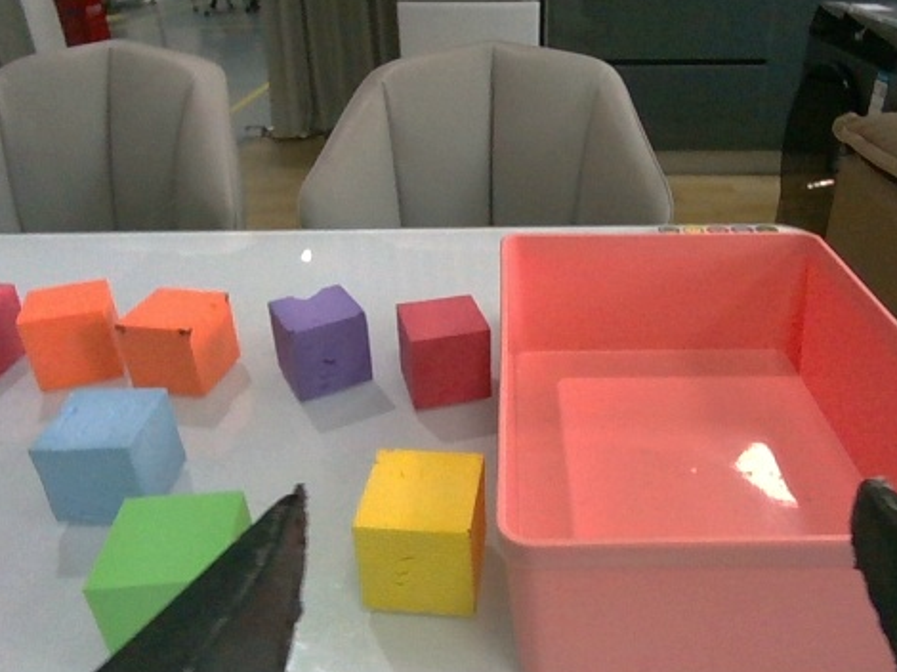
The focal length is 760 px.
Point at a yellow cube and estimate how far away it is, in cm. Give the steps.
Location: (418, 525)
Opposite edges: (415, 611), (422, 451)
Apparent span = √((422 − 415)² + (611 − 451)²) = 160 px
Physical span ≈ 8.5 cm
Depth = focal length × physical span ÷ apparent span = 760 × 8.5 ÷ 160 = 40.4 cm
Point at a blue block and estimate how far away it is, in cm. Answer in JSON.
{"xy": [113, 449], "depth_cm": 43.6}
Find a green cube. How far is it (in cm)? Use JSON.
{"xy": [165, 537], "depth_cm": 37.0}
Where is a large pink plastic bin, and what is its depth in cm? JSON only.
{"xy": [707, 388], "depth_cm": 58.8}
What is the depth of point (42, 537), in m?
0.46
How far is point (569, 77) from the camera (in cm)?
100.1
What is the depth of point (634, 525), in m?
0.46
